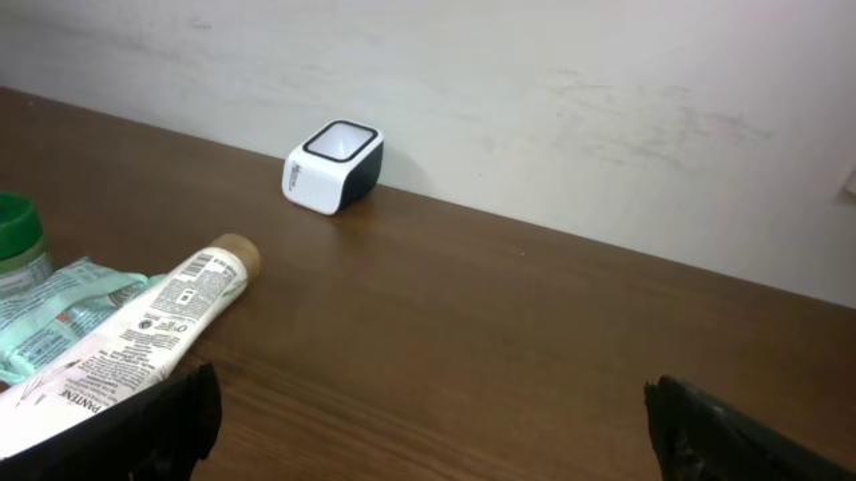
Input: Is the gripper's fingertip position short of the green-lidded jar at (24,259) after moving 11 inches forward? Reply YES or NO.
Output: NO
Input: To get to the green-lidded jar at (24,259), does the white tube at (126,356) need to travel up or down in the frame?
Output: Up
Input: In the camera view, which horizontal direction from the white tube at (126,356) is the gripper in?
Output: Right
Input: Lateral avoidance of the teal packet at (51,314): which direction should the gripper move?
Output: Right
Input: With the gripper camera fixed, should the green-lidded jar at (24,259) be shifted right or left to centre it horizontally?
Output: Right
